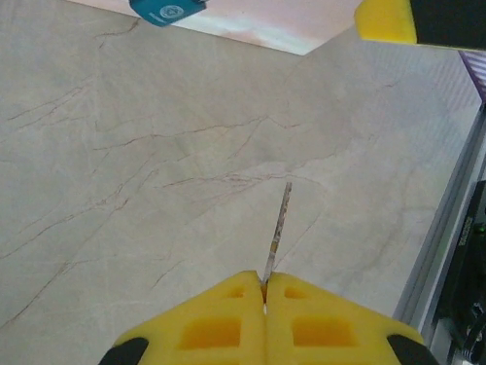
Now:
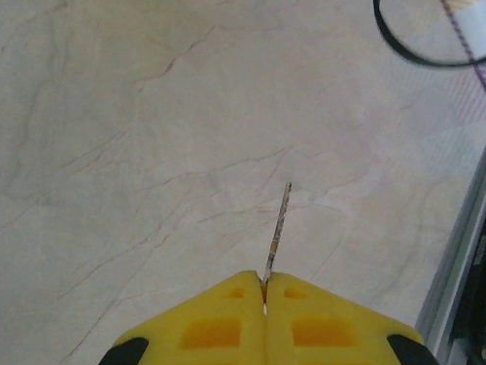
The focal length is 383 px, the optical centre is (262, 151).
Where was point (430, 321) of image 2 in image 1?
[413, 300]
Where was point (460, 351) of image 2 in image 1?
[444, 332]
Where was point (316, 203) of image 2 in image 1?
[293, 175]
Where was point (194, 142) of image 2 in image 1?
[161, 104]
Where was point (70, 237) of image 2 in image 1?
[17, 194]
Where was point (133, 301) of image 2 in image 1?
[89, 265]
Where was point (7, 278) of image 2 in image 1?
out of view
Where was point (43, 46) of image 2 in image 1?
out of view
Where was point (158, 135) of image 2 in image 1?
[121, 94]
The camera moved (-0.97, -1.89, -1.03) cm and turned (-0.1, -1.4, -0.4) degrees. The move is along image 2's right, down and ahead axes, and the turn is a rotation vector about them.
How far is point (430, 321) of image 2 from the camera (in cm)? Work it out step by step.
Same point in image 1: (413, 300)
Lens distortion: small
Corrected for the turn = (413, 300) rotated by (0.1, 1.4, 0.4) degrees = (423, 302)
Disparity in y = 302 - 321 = -19 px
Pixels from centre = 302 - 151 = 151 px
Depth = (focal length × move down - pixels from centre × move ahead) / disparity = (383 × (-1.89) - 151 × (-1.03)) / (-19) = (-723.87 - (-155.53)) / (-19) = -568.34 / (-19) = 29.9 cm
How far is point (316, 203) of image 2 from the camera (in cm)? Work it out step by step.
Same point in image 1: (293, 175)
Lens distortion: small
Corrected for the turn = (293, 175) rotated by (0.1, 1.4, 0.4) degrees = (302, 175)
Disparity in y = 175 - 203 = -28 px
Pixels from centre = 175 - 151 = 24 px
Depth = (focal length × move down - pixels from centre × move ahead) / disparity = (383 × (-1.89) - 24 × (-1.03)) / (-28) = (-723.87 - (-24.72)) / (-28) = -699.15 / (-28) = 25.0 cm
